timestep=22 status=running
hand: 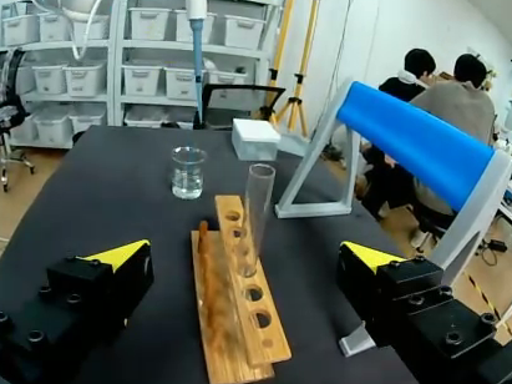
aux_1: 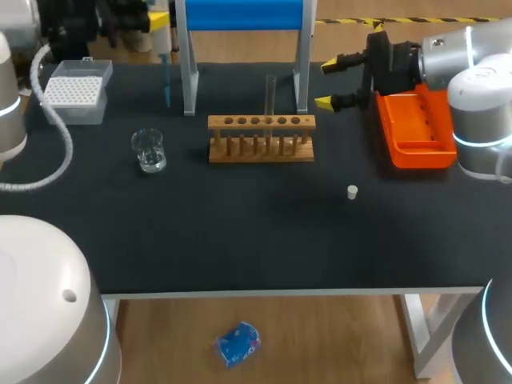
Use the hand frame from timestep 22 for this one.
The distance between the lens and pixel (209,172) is 2 feet.
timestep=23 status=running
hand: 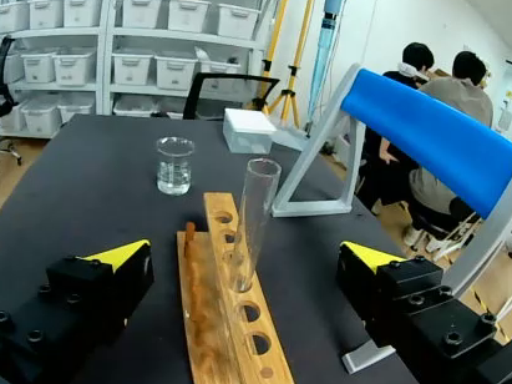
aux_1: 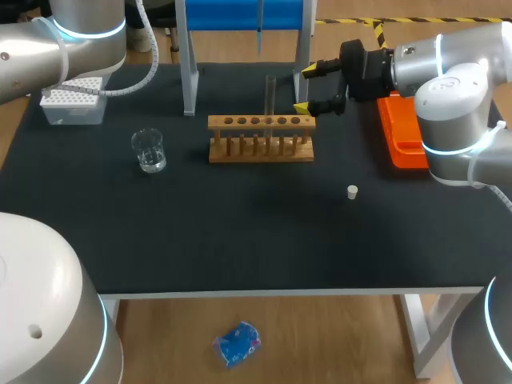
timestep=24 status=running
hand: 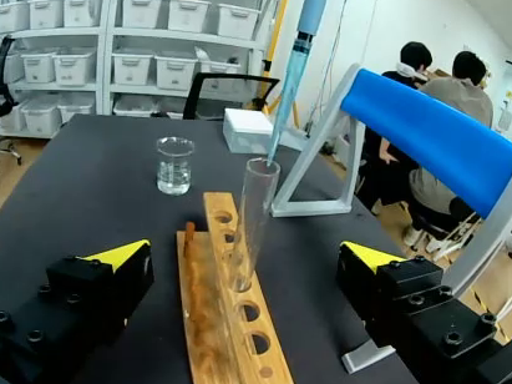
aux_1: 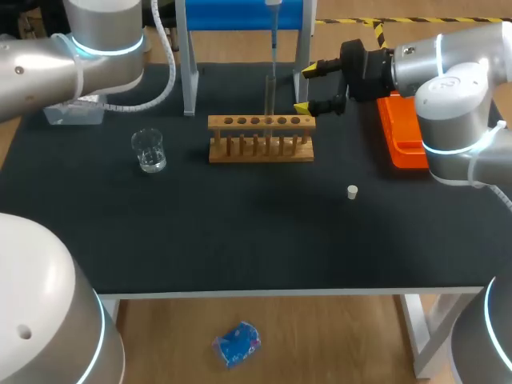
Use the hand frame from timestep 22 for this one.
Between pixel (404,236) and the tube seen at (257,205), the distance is 6 feet.
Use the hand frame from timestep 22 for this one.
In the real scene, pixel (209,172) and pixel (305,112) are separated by 7 feet, point to point.
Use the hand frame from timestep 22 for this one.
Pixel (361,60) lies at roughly 8 feet from the camera.
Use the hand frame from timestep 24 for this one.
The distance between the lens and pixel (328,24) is 7 feet.
